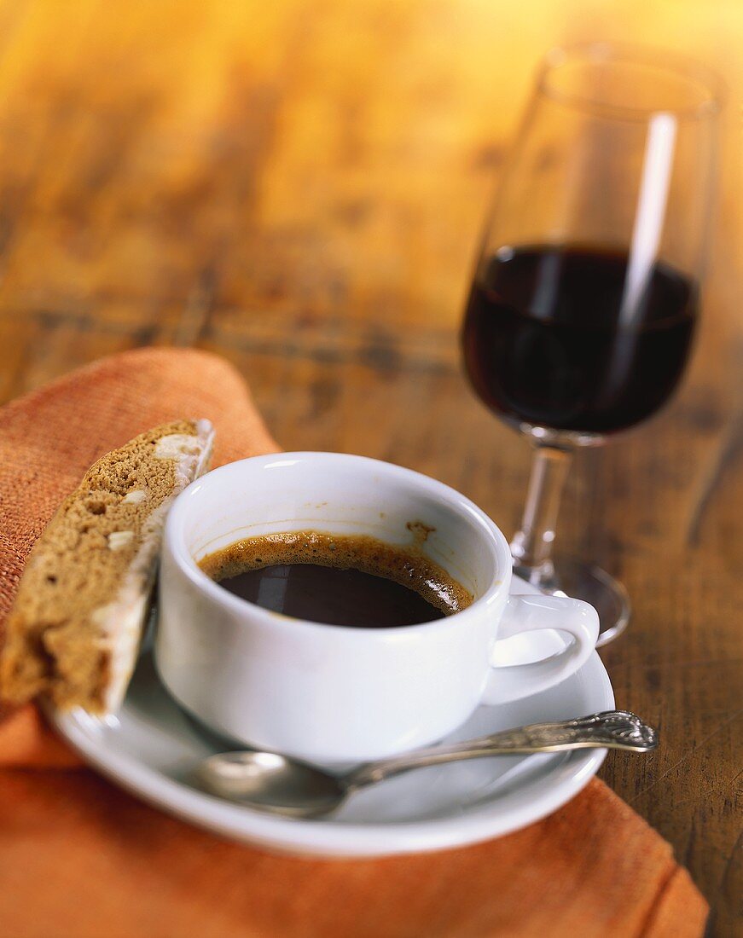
Not the length, the width: how wide is the wine glass? Around 61mm across.
Give an estimate of the overall length of the cup rim at pixel (323,628). 70mm end to end.
real length of the wine glass? Somewhere around 152mm.
